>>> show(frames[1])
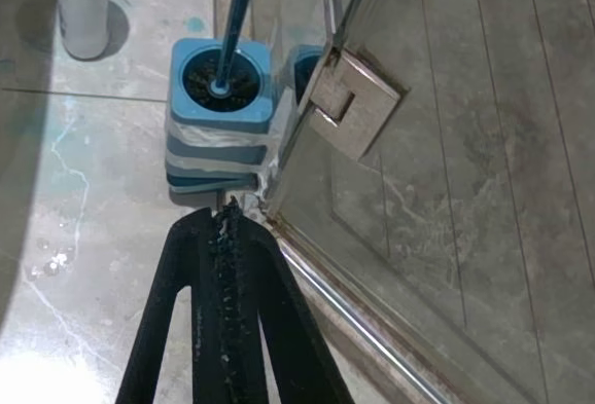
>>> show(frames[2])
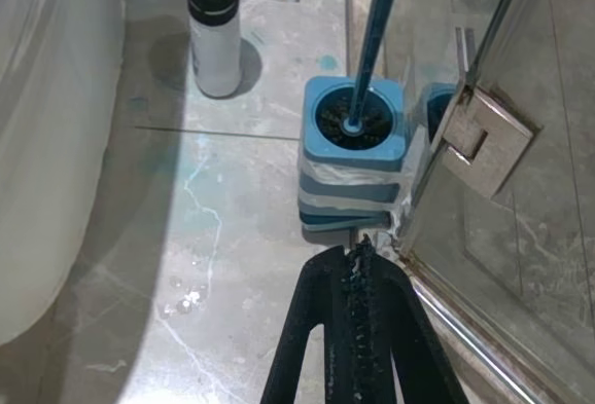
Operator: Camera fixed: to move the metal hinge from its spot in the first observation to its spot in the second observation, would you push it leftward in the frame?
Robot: No
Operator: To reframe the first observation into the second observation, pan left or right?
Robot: Left
